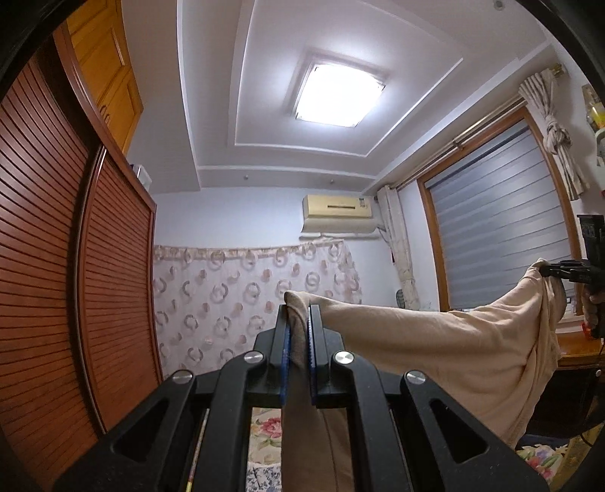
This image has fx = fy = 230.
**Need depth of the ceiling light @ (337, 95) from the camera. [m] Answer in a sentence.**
From where the picture was taken, the ceiling light @ (337, 95) is about 1.237 meters away.

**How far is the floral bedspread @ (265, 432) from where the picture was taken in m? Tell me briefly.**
The floral bedspread @ (265, 432) sits 1.056 meters from the camera.

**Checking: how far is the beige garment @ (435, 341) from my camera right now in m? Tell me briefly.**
The depth of the beige garment @ (435, 341) is 0.106 meters.

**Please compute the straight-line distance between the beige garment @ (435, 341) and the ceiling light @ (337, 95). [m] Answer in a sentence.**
distance from the beige garment @ (435, 341) to the ceiling light @ (337, 95) is roughly 1.549 meters

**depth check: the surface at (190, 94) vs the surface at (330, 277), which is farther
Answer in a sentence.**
Comparing the surface at (190, 94) with the surface at (330, 277), the object at greater depth is the surface at (330, 277).

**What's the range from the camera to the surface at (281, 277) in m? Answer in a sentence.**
In this image, the depth of the surface at (281, 277) is roughly 2.307 meters.

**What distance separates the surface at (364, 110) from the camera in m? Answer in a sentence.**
Relative to the camera, the surface at (364, 110) sits at a depth of 1.385 meters.

